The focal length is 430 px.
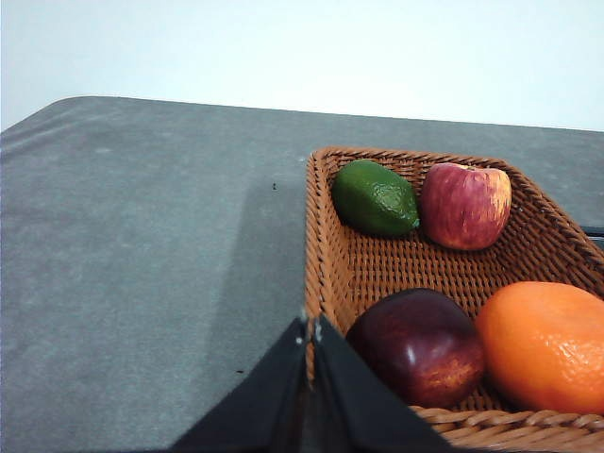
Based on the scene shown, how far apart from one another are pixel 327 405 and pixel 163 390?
0.183 m

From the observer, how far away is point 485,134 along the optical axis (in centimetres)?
68.4

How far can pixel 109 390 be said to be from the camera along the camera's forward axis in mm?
240

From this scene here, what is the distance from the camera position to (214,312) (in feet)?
0.980

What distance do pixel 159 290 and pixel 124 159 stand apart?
246 millimetres

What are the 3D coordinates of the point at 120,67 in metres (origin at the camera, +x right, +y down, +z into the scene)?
(-0.301, -0.246, 0.671)

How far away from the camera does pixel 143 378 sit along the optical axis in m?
0.248

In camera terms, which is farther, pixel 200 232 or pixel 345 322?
pixel 200 232

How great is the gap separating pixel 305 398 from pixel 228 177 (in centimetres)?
39.1

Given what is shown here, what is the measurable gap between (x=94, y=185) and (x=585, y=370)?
1.434ft

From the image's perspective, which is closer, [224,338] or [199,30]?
[224,338]

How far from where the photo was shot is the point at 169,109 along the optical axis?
2.201 ft

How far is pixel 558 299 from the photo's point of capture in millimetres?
228

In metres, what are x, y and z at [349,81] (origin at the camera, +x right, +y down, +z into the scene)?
(0.057, -0.230, 0.685)

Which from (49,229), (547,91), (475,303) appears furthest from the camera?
(547,91)

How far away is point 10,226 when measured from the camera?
36.6 centimetres

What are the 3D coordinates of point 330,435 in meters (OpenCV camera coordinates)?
(0.003, 0.044, 0.090)

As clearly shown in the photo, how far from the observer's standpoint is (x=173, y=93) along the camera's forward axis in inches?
27.29

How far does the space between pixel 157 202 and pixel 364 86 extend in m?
0.410

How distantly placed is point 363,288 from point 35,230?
10.99 inches

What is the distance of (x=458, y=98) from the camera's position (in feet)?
2.300

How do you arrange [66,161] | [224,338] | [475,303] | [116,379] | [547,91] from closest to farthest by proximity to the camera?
[116,379] → [224,338] → [475,303] → [66,161] → [547,91]

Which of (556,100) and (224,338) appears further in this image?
(556,100)
